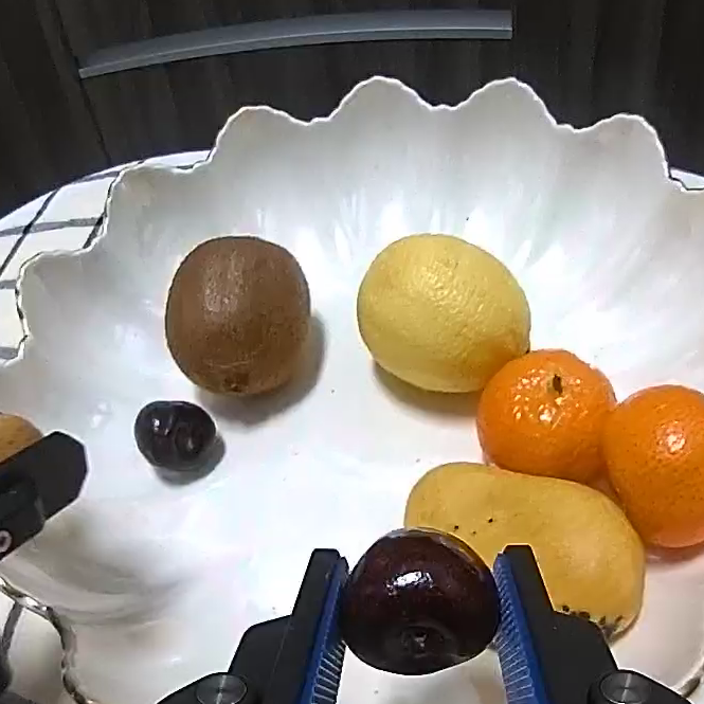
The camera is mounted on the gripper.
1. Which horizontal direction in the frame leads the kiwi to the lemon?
Right
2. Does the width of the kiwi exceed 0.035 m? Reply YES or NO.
YES
